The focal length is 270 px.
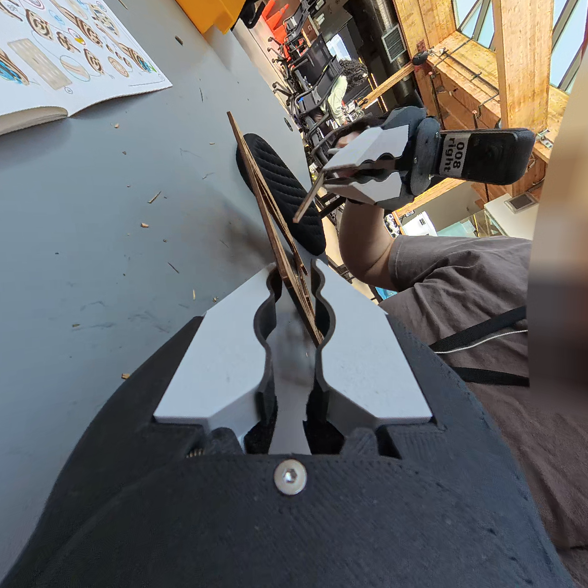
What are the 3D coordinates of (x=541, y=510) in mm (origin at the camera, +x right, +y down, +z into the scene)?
(217, 188, 239)

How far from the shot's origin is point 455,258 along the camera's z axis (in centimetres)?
41.8

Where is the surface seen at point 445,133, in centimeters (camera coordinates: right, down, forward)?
(15.7, -16.6, 27.4)

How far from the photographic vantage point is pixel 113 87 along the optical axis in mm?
187

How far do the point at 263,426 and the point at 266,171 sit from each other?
28.1 centimetres

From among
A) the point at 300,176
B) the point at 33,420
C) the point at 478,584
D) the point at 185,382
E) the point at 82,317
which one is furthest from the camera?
the point at 300,176

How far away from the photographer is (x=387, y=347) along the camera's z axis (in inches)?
3.22

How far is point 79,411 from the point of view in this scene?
0.356 ft

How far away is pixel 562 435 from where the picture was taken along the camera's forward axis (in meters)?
0.255

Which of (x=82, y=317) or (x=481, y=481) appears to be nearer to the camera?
(x=481, y=481)

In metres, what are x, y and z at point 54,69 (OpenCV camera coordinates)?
(-0.136, -0.128, 0.154)

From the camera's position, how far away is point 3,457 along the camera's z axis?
8.9 cm

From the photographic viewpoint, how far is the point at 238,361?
7.9 cm

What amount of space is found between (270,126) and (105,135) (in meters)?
0.396

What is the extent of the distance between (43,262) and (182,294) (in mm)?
67

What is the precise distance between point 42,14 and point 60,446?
23.8 cm

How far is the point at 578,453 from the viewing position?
9.61 inches

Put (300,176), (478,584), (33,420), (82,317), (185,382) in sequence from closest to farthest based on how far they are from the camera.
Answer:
1. (478,584)
2. (185,382)
3. (33,420)
4. (82,317)
5. (300,176)

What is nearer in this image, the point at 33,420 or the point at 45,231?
the point at 33,420

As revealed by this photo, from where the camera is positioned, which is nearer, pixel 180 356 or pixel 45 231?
pixel 180 356

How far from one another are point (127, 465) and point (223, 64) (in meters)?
0.541

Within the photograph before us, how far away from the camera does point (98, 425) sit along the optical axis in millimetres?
64

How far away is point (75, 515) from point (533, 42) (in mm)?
5878
